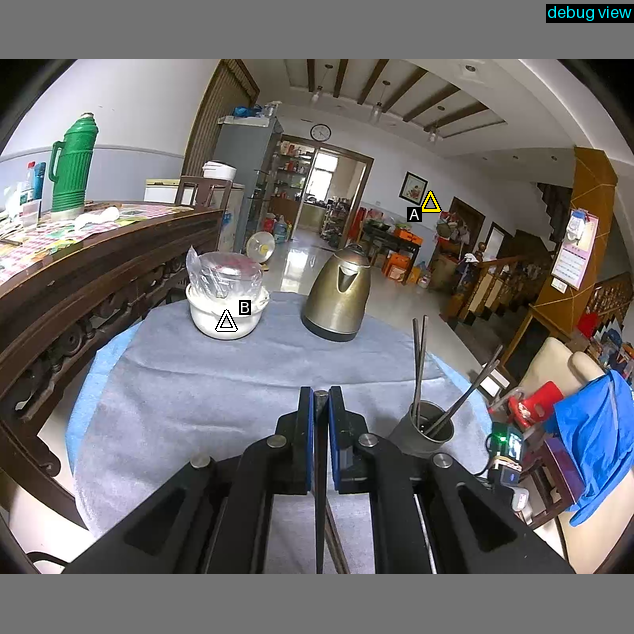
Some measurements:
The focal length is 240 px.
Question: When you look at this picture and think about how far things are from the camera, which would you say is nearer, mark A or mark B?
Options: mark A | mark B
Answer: mark B

